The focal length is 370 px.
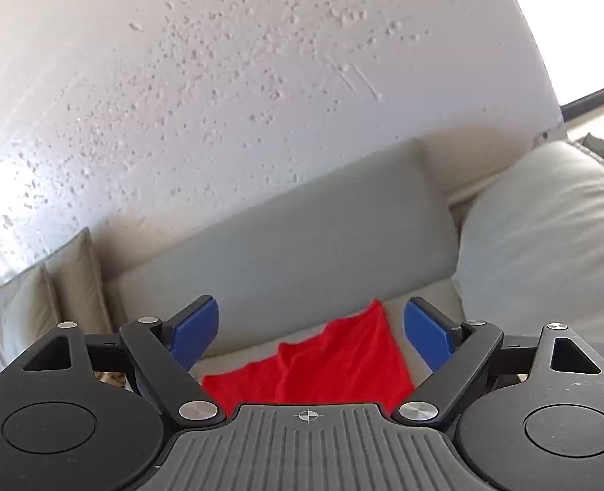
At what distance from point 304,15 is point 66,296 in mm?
957

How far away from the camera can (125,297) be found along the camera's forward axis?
955 millimetres

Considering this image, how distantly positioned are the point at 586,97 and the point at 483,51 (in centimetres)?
36.2

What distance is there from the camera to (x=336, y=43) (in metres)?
0.686

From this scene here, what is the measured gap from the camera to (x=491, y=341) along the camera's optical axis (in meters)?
0.081

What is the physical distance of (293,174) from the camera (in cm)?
82.6

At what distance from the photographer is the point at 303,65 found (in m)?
0.720

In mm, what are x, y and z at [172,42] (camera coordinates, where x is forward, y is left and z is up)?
(749, 310, 471)

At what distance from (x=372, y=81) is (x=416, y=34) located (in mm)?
139

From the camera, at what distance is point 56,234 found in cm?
108.6

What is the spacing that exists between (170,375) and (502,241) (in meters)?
0.533

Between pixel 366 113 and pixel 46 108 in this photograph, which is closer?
pixel 366 113

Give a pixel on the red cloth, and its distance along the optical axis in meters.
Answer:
(335, 363), 0.571 meters

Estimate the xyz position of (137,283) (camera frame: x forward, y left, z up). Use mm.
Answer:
(933, 439, -107)

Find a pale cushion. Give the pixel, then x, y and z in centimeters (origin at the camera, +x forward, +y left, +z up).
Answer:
(579,262), at (33.6, -31.1, -2.5)

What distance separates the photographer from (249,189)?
86.5 cm

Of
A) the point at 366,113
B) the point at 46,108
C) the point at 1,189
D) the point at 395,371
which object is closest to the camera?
the point at 395,371

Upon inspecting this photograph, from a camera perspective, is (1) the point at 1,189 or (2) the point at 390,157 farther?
(1) the point at 1,189

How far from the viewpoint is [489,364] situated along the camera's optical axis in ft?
0.251
